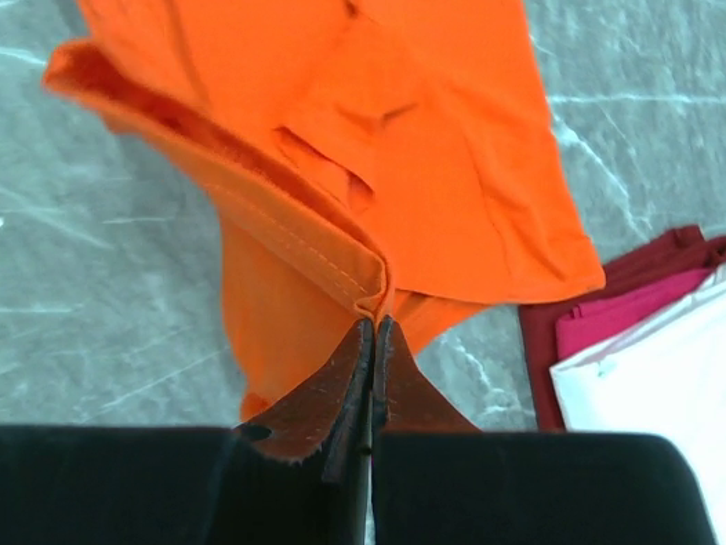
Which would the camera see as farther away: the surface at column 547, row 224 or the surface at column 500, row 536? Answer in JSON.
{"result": "surface at column 547, row 224"}
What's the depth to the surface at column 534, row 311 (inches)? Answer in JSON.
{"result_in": 15.8}
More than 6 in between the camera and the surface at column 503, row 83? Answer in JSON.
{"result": true}
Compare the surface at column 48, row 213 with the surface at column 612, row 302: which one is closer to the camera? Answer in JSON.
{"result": "surface at column 48, row 213"}
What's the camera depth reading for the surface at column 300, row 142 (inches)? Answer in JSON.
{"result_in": 12.3}
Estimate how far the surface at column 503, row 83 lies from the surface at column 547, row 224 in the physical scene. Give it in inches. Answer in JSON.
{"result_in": 4.1}
